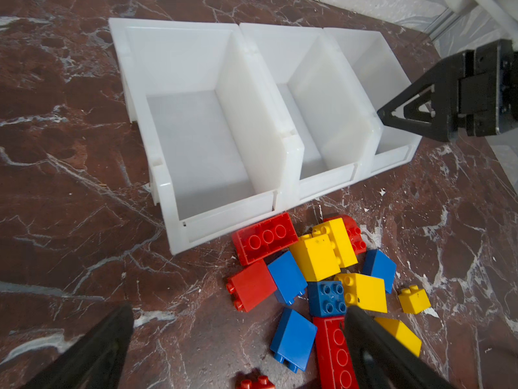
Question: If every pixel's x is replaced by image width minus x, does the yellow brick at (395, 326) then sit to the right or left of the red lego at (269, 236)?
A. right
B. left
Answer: B.

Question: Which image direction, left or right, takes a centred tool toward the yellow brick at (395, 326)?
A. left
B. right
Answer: B.

